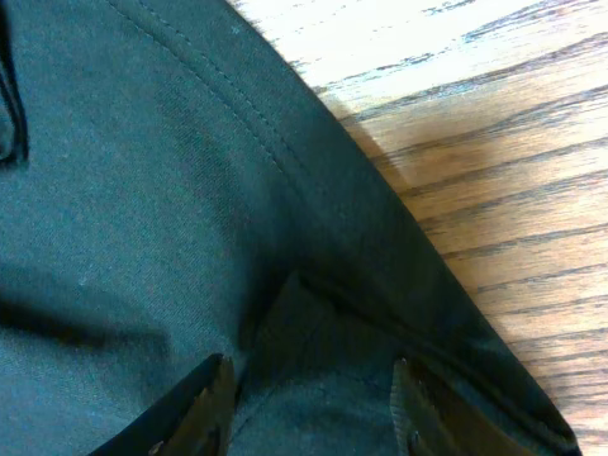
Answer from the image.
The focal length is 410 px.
<question>In gripper-forward terms, how far away is the dark cloth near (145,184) from the tips? Reply in plain English.</question>
<answer>The remaining forward travel before the fingers are even with the dark cloth is 3.4 cm.</answer>
<question>How far is the dark cloth laterally from where the fingertips are? Reply in plain English.</question>
<answer>For the fingers to line up with the dark cloth, the hand should shift 4.5 cm left.</answer>
<question>My hand camera: how far up or down to the dark cloth from my aim? Reply in plain English.</question>
<answer>On the wrist cam picture, the dark cloth is away from where the fingers aim, vertically, by 3.5 cm up.</answer>
